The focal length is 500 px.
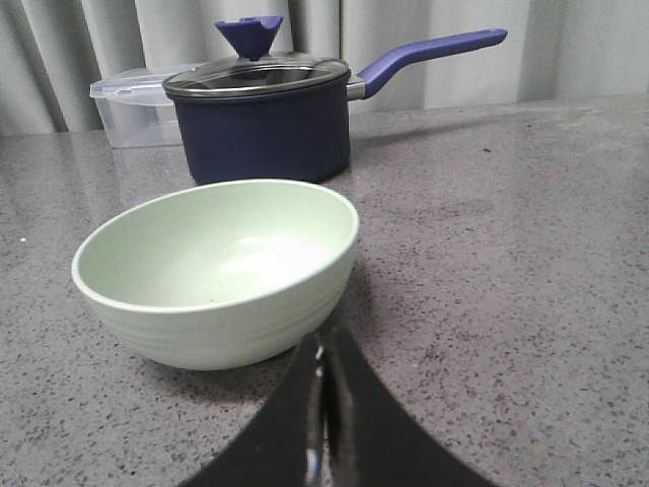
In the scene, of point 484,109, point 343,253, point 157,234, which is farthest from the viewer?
point 484,109

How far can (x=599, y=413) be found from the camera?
19.5cm

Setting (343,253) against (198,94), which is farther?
(198,94)

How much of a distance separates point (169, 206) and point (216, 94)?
0.14m

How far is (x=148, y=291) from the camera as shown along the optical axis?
0.27 m

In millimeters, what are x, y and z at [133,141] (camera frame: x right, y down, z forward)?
(-227, -109, 607)

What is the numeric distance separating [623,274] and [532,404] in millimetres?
122

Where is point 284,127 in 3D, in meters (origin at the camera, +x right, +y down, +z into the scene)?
(-0.030, -0.086, 0.410)

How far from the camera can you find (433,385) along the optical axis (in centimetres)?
21.6

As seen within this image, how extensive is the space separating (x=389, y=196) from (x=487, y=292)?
152 mm

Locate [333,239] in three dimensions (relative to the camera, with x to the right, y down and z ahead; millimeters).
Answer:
(7, 5, 281)

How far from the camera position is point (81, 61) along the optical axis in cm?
71.3

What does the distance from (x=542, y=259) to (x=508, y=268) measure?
0.077ft

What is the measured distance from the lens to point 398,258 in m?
0.32

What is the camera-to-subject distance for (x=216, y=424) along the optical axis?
20.7cm

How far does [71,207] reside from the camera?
0.45 meters

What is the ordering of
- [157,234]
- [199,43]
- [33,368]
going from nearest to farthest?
[33,368], [157,234], [199,43]

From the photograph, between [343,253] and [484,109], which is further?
[484,109]

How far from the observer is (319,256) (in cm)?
29.3

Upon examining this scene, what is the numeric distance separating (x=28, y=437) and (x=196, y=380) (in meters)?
0.07

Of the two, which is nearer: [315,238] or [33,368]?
[33,368]

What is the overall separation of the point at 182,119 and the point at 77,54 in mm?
383

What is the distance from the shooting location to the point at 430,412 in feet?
0.67
